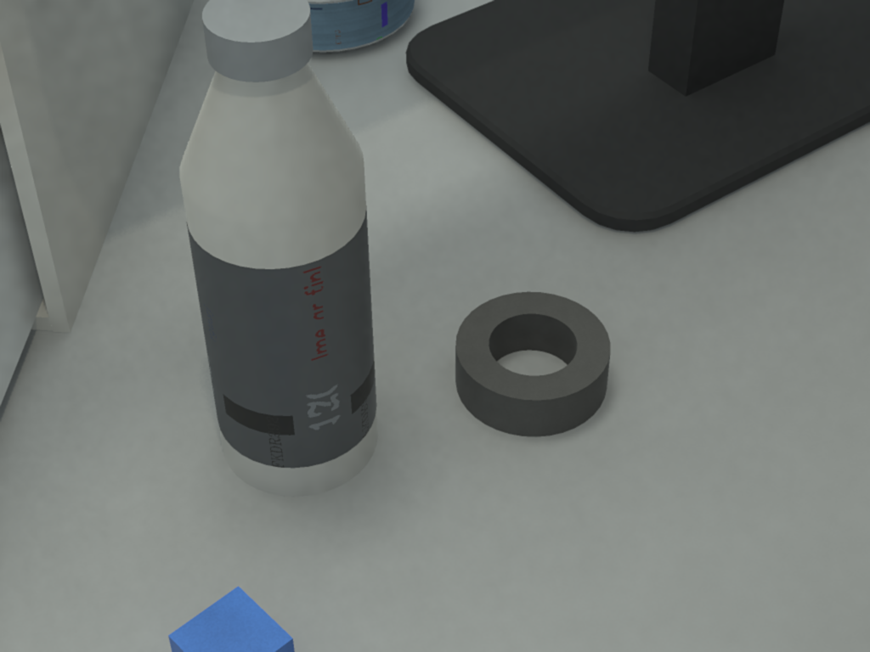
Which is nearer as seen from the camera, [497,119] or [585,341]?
[585,341]

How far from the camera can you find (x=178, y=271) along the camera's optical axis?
0.61 meters

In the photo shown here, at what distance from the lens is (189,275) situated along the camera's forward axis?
61.0 cm

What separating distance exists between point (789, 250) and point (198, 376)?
24.1 cm

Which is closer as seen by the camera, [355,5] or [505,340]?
[505,340]

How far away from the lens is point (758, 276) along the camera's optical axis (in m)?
0.61

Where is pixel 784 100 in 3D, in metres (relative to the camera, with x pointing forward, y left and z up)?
(0.675, -0.154, 0.099)

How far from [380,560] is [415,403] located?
0.237 feet

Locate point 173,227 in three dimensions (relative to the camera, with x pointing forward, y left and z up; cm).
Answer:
(63.2, 10.8, 4.1)

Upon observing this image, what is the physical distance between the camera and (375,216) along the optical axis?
2.086 feet

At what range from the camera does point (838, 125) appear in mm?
664

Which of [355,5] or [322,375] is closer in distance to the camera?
[322,375]

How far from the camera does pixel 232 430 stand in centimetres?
51.7

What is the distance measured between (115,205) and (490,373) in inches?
7.56

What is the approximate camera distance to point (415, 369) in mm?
571

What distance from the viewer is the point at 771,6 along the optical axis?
26.69 inches

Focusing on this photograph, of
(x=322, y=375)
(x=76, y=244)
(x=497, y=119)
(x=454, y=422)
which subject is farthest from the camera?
(x=497, y=119)

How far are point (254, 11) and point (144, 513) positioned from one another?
18.6cm

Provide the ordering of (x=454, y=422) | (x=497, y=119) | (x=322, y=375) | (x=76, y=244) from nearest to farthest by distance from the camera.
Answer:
(x=322, y=375) → (x=454, y=422) → (x=76, y=244) → (x=497, y=119)

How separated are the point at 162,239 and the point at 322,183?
0.649 feet

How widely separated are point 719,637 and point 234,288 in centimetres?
18.7

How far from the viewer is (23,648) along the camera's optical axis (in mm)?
484

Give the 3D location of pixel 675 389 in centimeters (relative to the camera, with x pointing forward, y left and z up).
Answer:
(56.3, -8.8, -2.3)
